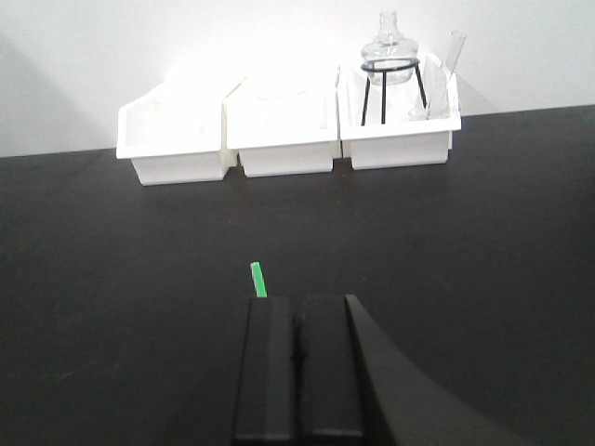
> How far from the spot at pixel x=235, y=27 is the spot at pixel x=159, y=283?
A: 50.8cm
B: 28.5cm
A: 50.8cm
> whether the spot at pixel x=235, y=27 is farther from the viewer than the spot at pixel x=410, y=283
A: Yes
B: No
A: Yes
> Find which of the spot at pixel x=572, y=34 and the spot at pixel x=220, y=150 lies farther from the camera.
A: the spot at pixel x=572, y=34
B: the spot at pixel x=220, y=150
A: the spot at pixel x=572, y=34
